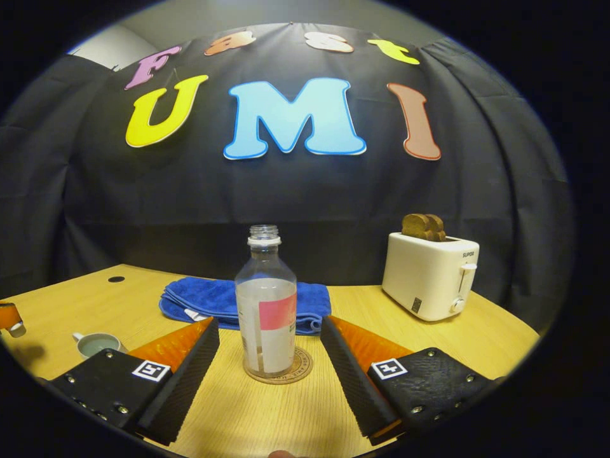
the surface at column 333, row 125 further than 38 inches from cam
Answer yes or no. No.
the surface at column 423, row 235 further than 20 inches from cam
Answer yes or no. No.
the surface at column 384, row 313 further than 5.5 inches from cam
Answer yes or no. Yes.
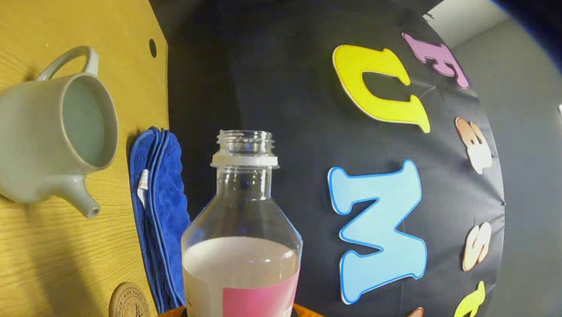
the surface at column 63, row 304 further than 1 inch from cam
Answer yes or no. Yes.
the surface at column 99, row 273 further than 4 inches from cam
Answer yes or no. Yes.
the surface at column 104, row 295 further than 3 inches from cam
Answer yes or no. Yes.
